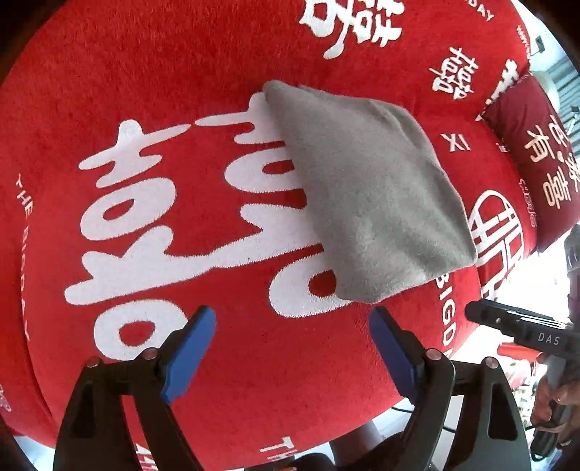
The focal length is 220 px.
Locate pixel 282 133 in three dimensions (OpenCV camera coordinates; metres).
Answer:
(-0.011, -0.132, 0.238)

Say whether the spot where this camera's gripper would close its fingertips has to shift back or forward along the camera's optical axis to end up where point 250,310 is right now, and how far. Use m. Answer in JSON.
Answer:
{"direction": "forward", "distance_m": 0.068}

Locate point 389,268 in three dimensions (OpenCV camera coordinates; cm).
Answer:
(8.6, 1.9, 18.4)

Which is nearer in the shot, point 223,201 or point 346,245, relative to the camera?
point 346,245

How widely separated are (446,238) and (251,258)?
0.220 meters

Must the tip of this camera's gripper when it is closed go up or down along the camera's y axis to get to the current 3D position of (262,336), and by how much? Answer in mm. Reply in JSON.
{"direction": "down", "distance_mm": 49}

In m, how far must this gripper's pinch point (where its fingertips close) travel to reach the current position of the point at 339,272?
0.072

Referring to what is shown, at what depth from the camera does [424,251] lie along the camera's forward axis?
8.01 inches

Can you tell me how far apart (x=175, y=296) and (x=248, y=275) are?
0.245 feet

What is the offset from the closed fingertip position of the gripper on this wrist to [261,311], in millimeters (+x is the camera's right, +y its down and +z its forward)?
(-27, 25, 70)

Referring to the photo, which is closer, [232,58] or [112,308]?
[112,308]

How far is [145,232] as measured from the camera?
0.655 feet

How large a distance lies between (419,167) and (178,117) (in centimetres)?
32.7

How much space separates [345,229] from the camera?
18.9 cm

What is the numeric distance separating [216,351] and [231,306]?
0.047m

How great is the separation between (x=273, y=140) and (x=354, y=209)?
0.475 ft

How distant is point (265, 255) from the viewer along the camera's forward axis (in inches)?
8.43

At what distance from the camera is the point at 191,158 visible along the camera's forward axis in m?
0.235

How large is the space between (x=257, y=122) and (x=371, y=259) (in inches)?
9.07

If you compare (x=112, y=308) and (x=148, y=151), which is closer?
(x=112, y=308)

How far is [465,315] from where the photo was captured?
155 mm

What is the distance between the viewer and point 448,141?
0.378 m

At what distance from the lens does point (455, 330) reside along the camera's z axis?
0.257 m

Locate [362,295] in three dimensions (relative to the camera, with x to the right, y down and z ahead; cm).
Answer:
(5.8, 4.0, 17.5)

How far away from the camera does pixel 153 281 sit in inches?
7.39
